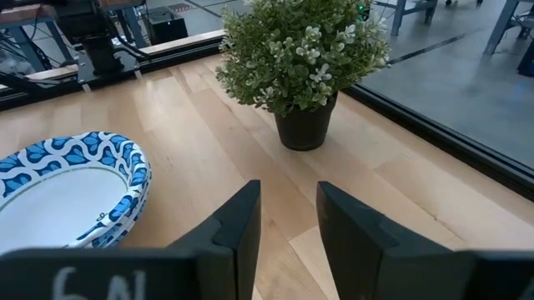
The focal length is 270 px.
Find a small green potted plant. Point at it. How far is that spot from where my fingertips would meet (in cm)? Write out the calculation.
Where the fingertips would meet: at (293, 196), depth ~ 10.9 cm
Small green potted plant: at (304, 58), depth ~ 24.0 cm
Ahead = object depth - fingertip depth = 24.0 - 10.9 = 13.1 cm
Right of the fingertips ~ 2.3 cm
Down from the fingertips ~ -9.9 cm
Total distance = sqrt(ahead**2 + right**2 + down**2) = sqrt(13.1**2 + 2.3**2 + (-9.9)**2) = 16.6 cm
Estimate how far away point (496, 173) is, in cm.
30.0
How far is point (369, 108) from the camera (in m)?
0.43
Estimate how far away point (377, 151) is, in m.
0.35
